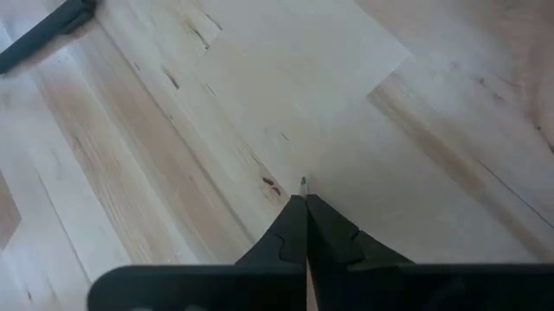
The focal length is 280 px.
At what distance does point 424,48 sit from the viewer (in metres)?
0.081

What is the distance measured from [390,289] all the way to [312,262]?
49 mm

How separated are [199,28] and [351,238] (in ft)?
0.314

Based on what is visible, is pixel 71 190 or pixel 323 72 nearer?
pixel 323 72

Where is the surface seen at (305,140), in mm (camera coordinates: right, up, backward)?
(10, 6, -97)

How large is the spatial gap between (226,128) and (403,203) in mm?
68

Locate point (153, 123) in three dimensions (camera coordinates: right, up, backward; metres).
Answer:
(-0.055, 0.015, -0.124)

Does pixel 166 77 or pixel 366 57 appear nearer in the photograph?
pixel 366 57

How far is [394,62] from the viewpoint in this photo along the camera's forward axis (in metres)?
0.084

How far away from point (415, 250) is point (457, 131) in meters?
0.037

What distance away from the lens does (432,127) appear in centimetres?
8.2

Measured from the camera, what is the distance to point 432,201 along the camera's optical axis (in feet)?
0.272

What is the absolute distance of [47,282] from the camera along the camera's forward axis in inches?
6.55

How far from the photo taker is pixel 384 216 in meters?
0.089

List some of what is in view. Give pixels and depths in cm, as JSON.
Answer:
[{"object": "point", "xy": [304, 184], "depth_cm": 9.9}]

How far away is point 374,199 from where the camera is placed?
0.294 feet

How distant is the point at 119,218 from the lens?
13.7cm

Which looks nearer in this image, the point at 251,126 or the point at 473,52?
the point at 473,52
